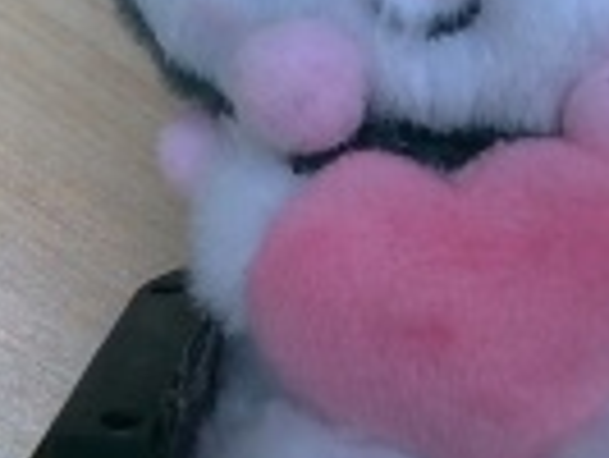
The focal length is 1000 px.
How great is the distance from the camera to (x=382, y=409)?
61mm

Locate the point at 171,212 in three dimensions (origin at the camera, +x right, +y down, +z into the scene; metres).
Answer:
(-0.015, -0.002, 0.119)

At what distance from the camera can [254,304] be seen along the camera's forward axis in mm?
65

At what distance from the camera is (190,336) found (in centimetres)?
7.9

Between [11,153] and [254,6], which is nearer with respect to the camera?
[254,6]

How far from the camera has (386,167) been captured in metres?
0.064

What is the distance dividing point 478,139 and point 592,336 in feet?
0.053

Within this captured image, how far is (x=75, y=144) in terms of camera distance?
4.74 inches

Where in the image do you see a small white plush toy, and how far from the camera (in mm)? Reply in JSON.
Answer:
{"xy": [483, 103], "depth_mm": 67}

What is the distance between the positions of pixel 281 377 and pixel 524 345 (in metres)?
0.016

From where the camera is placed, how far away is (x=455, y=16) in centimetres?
6.6

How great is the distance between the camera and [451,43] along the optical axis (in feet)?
0.219

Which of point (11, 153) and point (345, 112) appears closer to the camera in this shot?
point (345, 112)

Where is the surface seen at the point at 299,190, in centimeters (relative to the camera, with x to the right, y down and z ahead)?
(0.0, -0.2, 6.6)

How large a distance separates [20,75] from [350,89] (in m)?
0.066

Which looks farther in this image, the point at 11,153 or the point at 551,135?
the point at 11,153

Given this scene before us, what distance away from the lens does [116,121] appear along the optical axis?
12.0 cm

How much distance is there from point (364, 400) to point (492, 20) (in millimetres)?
26
